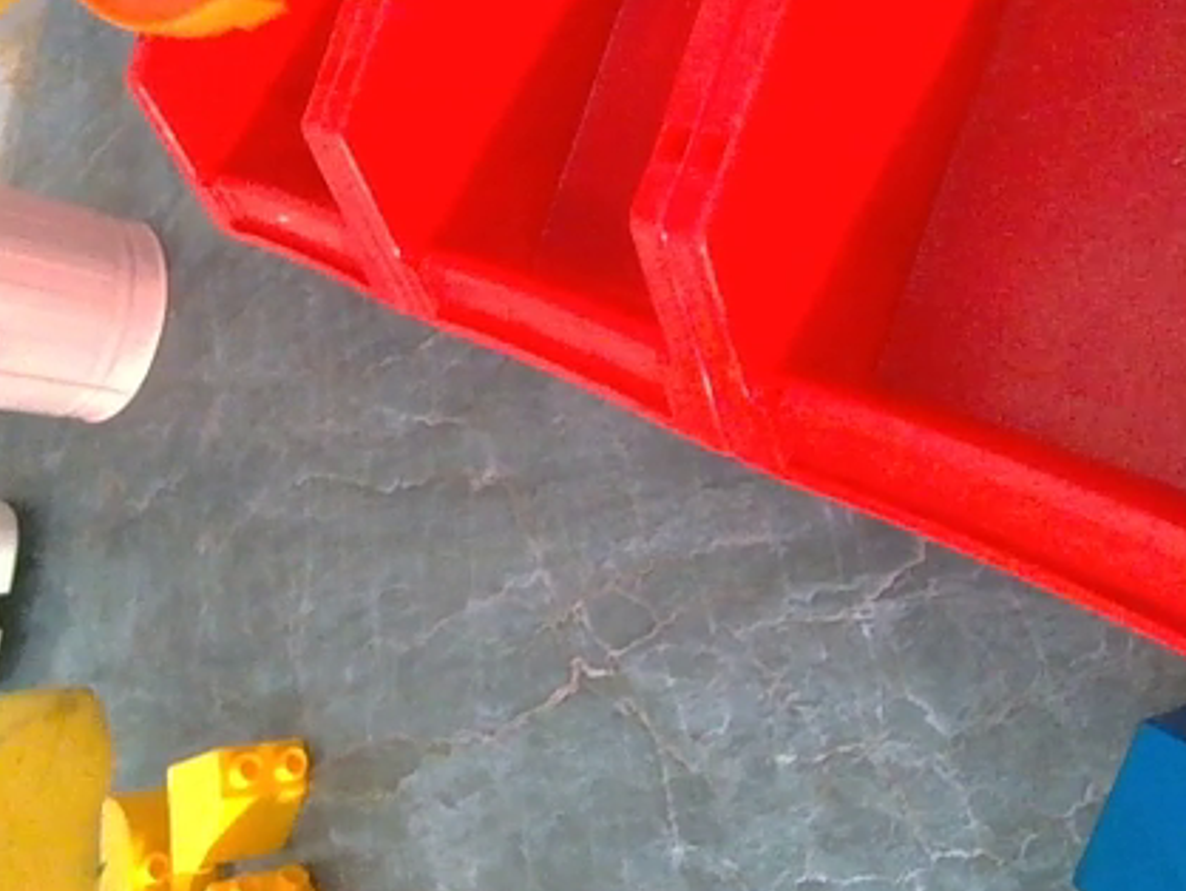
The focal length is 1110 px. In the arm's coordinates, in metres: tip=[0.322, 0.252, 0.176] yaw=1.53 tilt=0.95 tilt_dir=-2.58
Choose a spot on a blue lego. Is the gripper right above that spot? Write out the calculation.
Blue lego: pixel (1156, 864)
Going straight down, the gripper lands at: (1178, 687)
Error right in the picture ≈ 0.001 m
Error up in the picture ≈ -0.027 m
Picture right, in the arm's axes = (cos(yaw), sin(yaw)) = (cos(1.53), sin(1.53)) = (0.041, 0.999)
Picture up, in the arm's axes = (-sin(yaw), cos(yaw)) = (-0.999, 0.041)
Move = error right × picture right + error up × picture up = 0.001 × (0.041, 0.999) + (-0.027) × (-0.999, 0.041) = (0.027, 0.000) m
Target = tip + move = (0.322, 0.252) + (0.027, 0.000) = (0.349, 0.252) m
Length of the move = √(0.027² + 0.000²) = 0.027 m
Lined up (within 0.02 m)? 0.027 ≥ 0.02, so no
